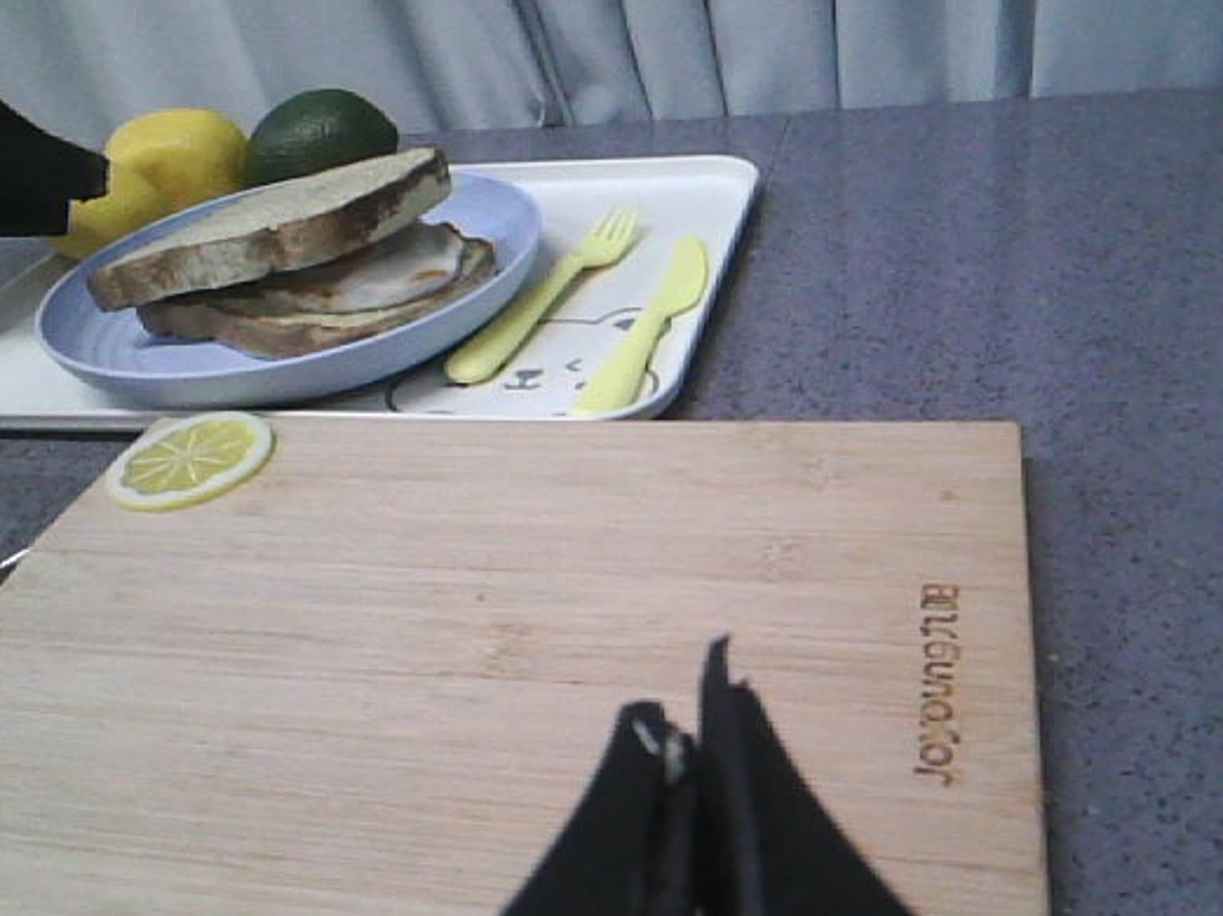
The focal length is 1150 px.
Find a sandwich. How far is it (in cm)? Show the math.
Location: (315, 261)
Edges: (137, 313), (448, 223)
Span in the image = √((448 - 137)² + (313 - 223)²) = 324 px
Physical span ≈ 14.2 cm
Distance from the camera = focal length × physical span / span in the image = 1150 × 14.2 / 324 = 50.4 cm
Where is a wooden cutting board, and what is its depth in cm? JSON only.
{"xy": [264, 736], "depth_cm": 31.0}
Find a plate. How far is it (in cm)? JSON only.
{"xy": [106, 348], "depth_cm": 52.3}
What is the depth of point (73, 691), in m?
0.33
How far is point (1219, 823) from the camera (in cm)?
27.2
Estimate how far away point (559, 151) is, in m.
0.72
